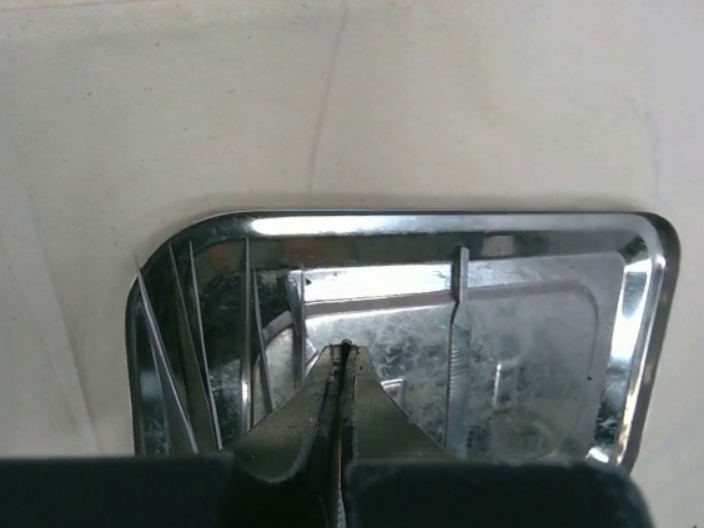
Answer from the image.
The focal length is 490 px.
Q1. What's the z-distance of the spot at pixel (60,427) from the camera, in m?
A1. Approx. 0.151 m

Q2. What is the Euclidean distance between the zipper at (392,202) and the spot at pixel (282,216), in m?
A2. Not visible

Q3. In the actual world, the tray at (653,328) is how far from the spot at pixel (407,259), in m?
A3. Approx. 0.157 m

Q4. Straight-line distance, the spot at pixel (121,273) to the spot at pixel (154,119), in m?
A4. Approx. 0.047 m

